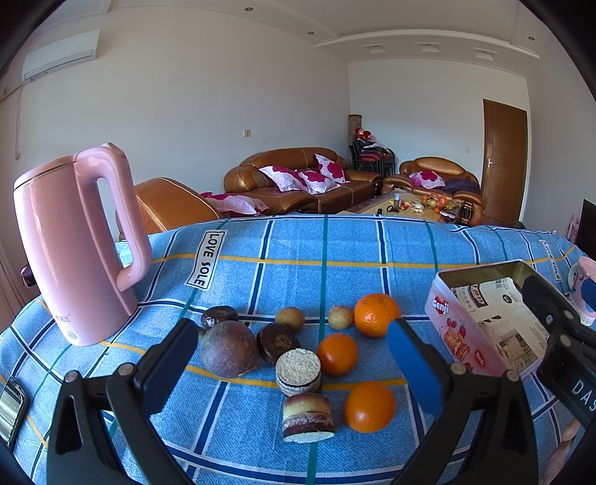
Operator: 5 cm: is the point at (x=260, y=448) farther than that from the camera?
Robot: Yes.
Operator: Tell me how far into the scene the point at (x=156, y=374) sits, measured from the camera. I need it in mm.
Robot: The point at (x=156, y=374) sits about 62 mm away.
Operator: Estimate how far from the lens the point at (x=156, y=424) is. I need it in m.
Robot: Its depth is about 0.117 m.
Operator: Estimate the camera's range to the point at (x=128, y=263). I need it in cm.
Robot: Its depth is about 32.5 cm.
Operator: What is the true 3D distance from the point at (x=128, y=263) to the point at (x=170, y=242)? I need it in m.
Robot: About 0.101 m, straight-line.
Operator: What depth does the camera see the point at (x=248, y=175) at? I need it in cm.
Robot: It's about 221.7 cm away.
